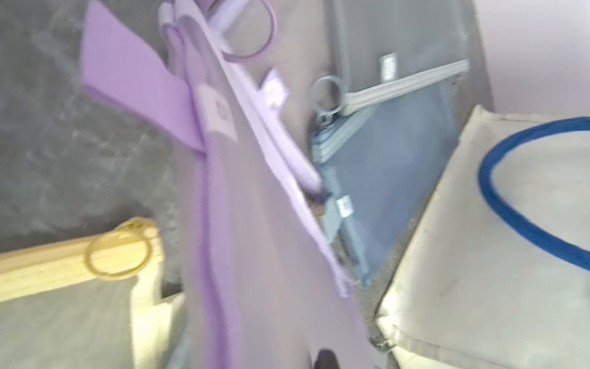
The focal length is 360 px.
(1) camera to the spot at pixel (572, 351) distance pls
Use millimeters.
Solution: Looks like 244 millimeters.
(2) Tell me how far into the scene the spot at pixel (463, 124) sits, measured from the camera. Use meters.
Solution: 0.452 meters from the camera.
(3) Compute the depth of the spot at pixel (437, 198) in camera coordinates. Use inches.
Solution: The camera is 15.4 inches from the spot at pixel (437, 198).
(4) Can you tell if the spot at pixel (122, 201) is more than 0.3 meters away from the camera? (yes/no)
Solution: No
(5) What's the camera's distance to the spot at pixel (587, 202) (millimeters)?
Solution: I'd say 285 millimeters.
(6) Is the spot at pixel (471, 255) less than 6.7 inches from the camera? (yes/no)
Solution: No
